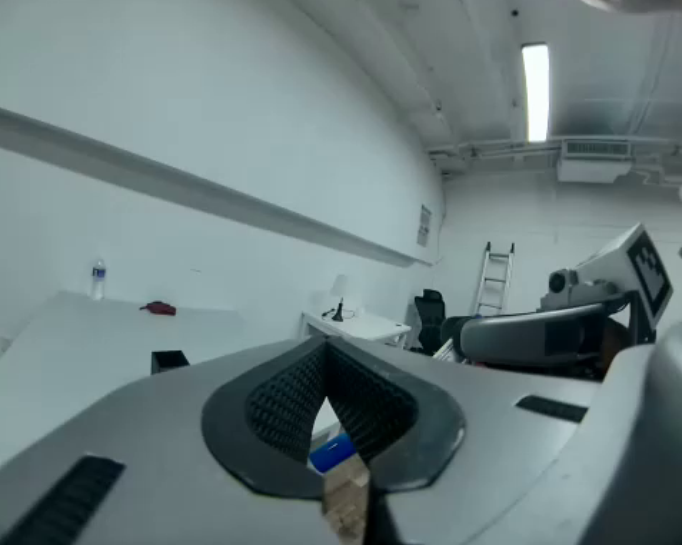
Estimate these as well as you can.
Which one's further back, pixel [506, 238] or pixel [452, 122]? pixel [506, 238]
Which is further off, pixel [393, 173] or pixel [432, 299]? pixel [432, 299]
Checking: how far is pixel [413, 233] from pixel [393, 173]? Round it. 86 cm
What depth would a depth sensor at the camera report for pixel [413, 233]? Round it. 264 cm
